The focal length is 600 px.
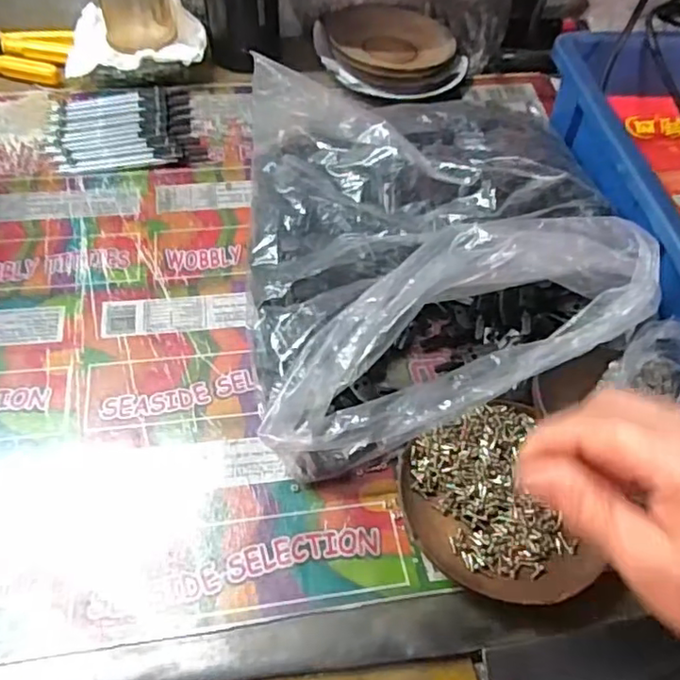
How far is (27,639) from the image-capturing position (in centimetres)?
27.5

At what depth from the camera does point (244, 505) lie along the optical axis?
1.061 feet

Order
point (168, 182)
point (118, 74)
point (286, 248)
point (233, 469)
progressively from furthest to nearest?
point (118, 74), point (168, 182), point (286, 248), point (233, 469)

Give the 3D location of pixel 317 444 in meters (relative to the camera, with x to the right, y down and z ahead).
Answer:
(-0.012, 0.057, 0.318)

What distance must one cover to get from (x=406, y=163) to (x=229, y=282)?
0.501ft

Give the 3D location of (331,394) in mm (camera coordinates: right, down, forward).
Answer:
(-5, 33, 345)

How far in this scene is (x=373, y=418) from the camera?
32.2cm

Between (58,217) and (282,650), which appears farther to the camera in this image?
(58,217)

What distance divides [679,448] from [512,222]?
20.5 cm

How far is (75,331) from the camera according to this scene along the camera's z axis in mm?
390

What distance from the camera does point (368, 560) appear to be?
1.012ft

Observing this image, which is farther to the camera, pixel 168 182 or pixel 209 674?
pixel 168 182

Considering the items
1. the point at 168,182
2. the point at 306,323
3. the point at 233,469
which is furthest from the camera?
the point at 168,182

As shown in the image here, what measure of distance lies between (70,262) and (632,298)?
14.39 inches

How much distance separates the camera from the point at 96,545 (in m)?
0.30

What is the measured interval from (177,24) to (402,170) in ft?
0.89

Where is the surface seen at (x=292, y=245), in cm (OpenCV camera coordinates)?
(-3.2, -6.3, 41.9)

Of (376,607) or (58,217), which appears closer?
(376,607)

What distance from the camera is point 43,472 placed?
0.33 meters

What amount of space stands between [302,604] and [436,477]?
98 millimetres

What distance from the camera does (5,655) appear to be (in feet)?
0.89

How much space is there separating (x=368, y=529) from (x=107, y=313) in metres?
0.22

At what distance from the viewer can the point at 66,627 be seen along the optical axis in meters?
0.28
